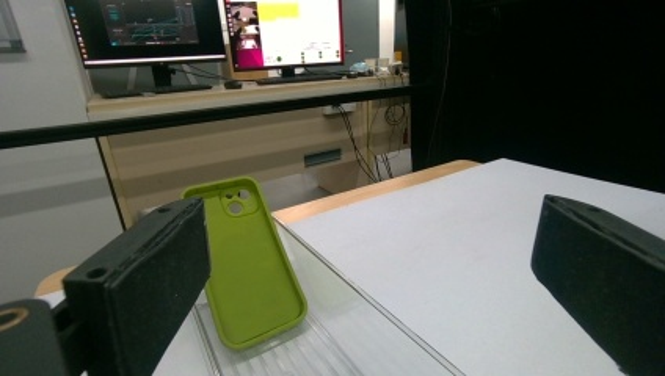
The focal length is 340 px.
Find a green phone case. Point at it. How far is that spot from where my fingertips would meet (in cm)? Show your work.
Where the fingertips would meet: pixel (362, 210), depth ~ 11.4 cm
Green phone case: pixel (258, 301), depth ~ 29.2 cm
Forward = object depth - fingertip depth = 29.2 - 11.4 = 17.8 cm
Right of the fingertips ~ -7.5 cm
Down from the fingertips ~ 9.0 cm
Total distance = sqrt(forward**2 + right**2 + down**2) = sqrt(17.8**2 + (-7.5)**2 + 9.0**2) = 21.3 cm
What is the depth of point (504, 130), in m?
1.31
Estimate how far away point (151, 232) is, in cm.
7.1
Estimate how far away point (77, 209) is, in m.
1.22
